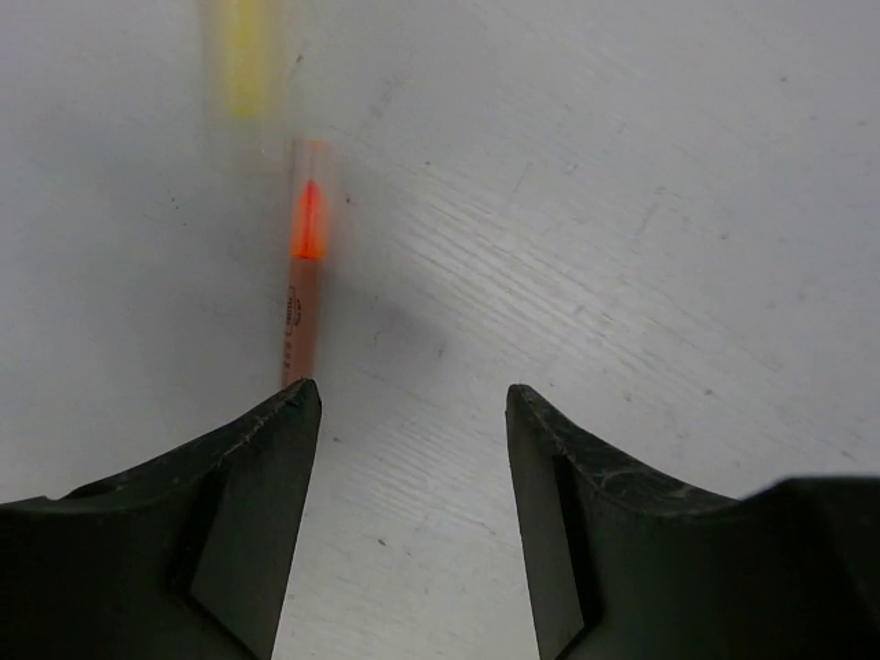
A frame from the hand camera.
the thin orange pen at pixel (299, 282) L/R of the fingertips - left
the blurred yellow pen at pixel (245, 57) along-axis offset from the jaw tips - 103 mm
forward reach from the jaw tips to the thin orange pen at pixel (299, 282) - 57 mm
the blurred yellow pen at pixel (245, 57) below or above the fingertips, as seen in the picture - above
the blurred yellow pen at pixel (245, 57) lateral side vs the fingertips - left
